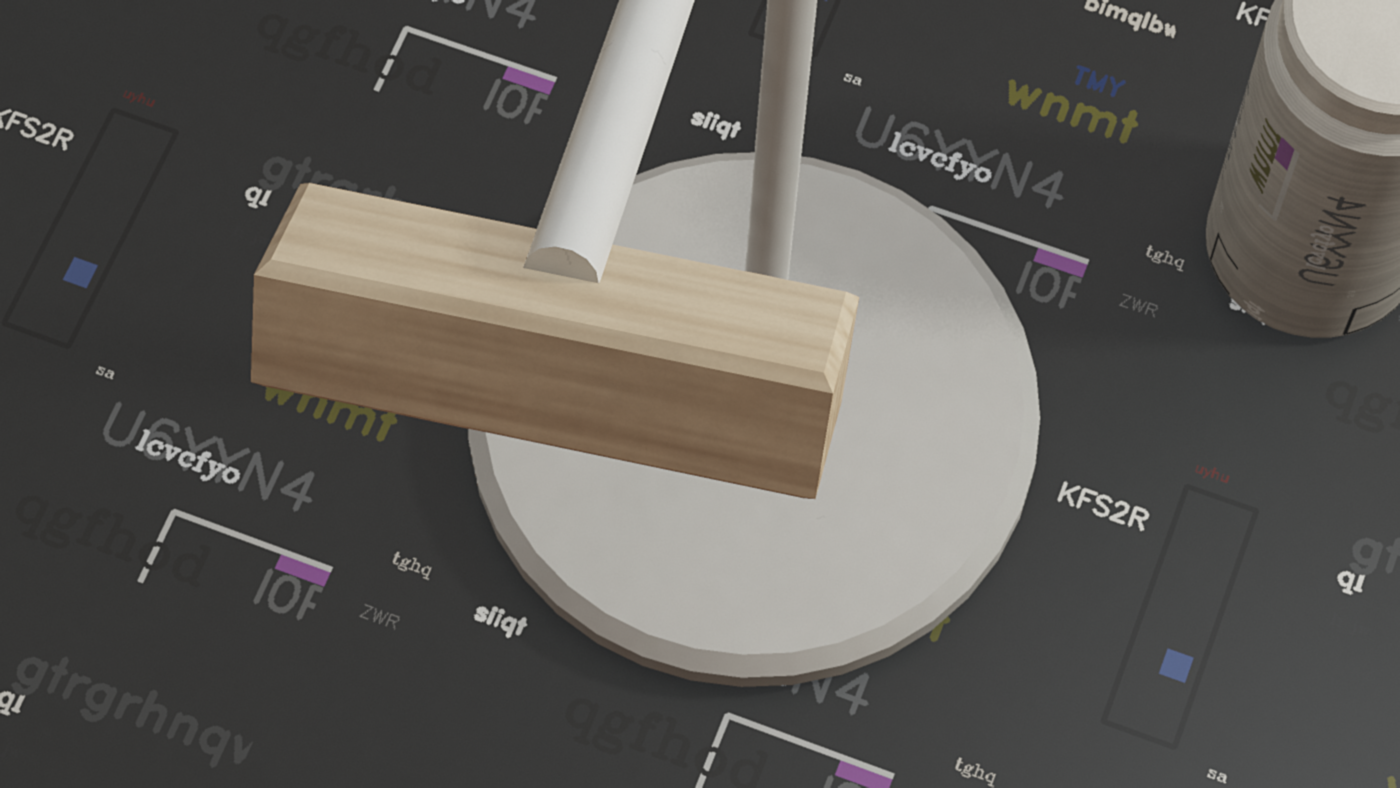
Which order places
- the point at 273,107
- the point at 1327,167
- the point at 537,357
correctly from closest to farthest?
the point at 537,357
the point at 1327,167
the point at 273,107

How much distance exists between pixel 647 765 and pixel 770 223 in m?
0.161

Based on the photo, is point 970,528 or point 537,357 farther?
point 970,528

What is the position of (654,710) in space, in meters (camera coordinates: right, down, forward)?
(-0.013, 0.089, 0.974)

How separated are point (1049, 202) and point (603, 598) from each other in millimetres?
187

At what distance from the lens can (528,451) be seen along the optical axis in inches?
38.82

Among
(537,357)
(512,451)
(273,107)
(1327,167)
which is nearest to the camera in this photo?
(537,357)

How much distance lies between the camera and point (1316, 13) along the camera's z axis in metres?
0.903

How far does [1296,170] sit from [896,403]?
0.135 metres

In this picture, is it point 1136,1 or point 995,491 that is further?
point 1136,1

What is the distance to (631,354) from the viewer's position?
20.63 inches

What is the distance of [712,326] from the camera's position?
0.527 meters

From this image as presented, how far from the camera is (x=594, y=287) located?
532mm

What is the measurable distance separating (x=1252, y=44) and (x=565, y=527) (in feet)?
0.869

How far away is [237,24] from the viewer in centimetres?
106.2

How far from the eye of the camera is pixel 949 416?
0.991 metres

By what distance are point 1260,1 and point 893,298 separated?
0.160 metres

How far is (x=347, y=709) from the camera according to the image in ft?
3.196

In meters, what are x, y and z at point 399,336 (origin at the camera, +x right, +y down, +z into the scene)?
(-0.046, -0.009, 0.531)

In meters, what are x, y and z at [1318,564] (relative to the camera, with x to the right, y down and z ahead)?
(0.177, 0.049, 0.992)

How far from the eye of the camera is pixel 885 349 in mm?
999

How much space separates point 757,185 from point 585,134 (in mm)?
358

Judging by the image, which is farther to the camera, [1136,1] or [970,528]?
[1136,1]
